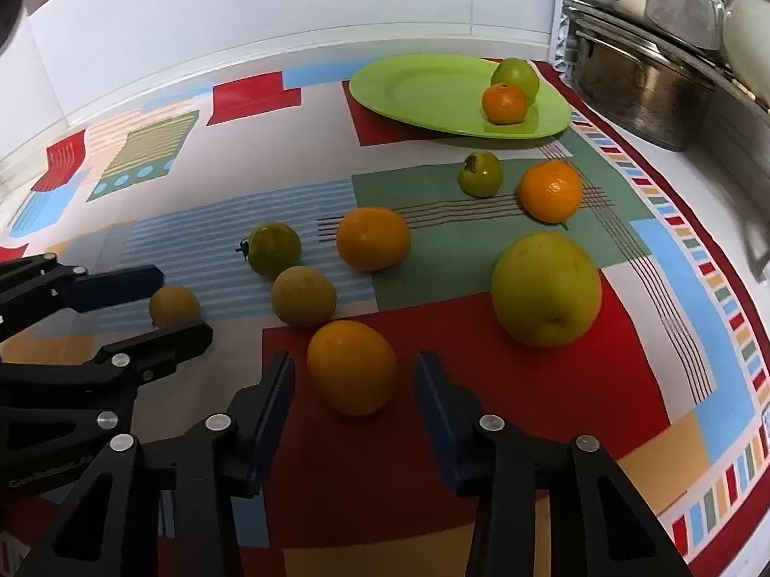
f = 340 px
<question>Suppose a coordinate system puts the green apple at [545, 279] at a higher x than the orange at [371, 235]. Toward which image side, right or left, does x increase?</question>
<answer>right</answer>
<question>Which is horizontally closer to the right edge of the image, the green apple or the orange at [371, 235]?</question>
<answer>the green apple</answer>
